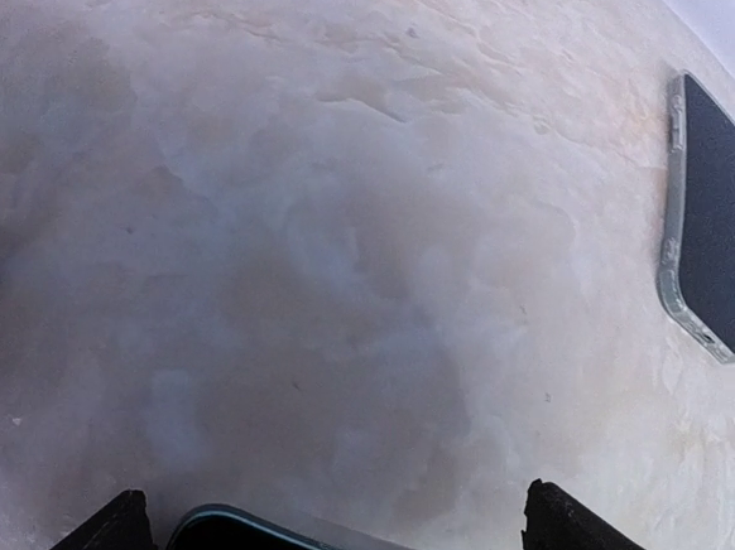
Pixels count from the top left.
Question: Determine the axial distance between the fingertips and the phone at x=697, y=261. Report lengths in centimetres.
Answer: approx. 7.2 centimetres

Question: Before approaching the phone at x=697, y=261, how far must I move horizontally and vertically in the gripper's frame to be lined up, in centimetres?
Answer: 15.2 centimetres right, then 3.8 centimetres up

